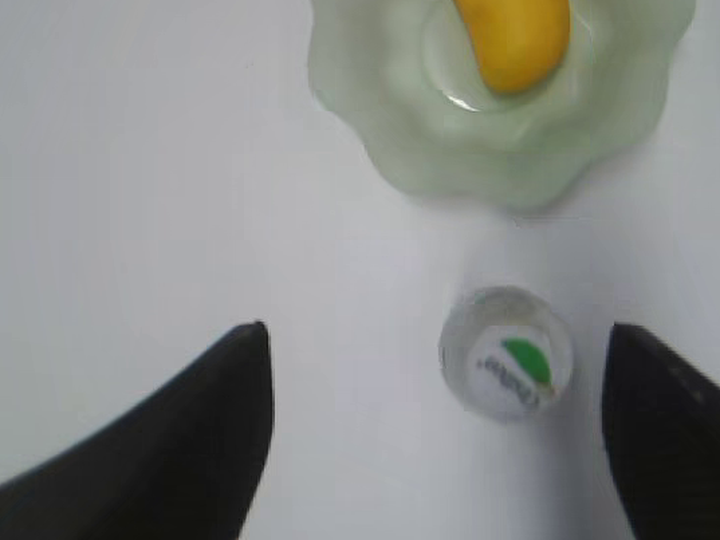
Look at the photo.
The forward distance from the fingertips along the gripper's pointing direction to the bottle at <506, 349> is 9.0 cm.
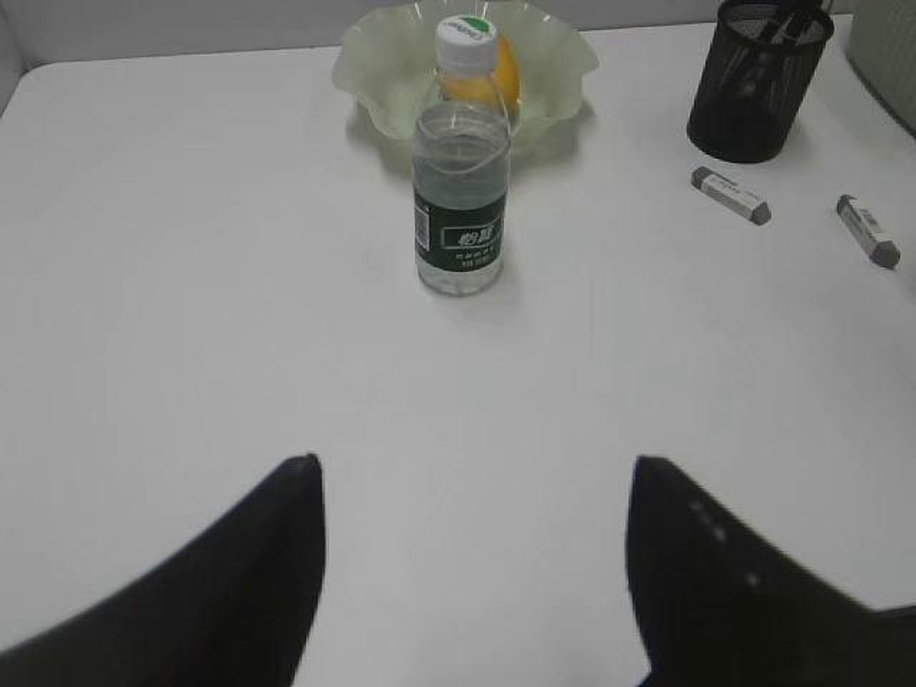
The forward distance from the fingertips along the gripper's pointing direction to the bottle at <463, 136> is 29.6 cm.
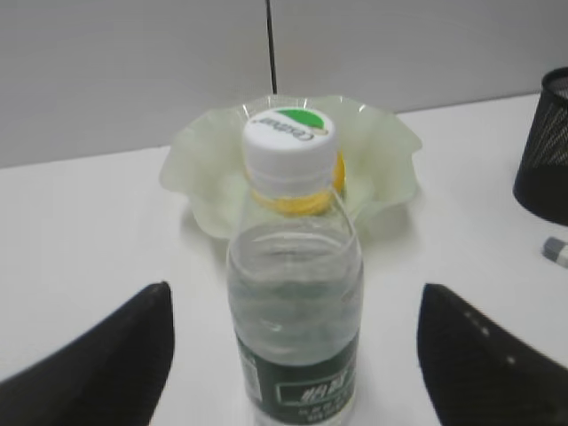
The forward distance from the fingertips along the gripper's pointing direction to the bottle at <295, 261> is 3.8 cm.
